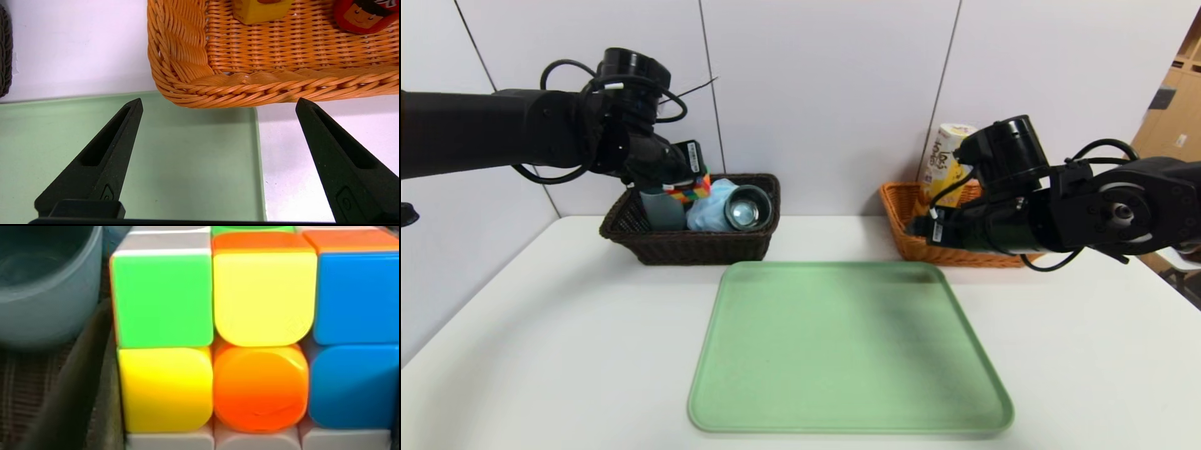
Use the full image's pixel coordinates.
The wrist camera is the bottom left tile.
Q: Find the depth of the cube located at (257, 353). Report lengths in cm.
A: ~9.3 centimetres
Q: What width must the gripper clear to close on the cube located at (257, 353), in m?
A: ~0.018 metres
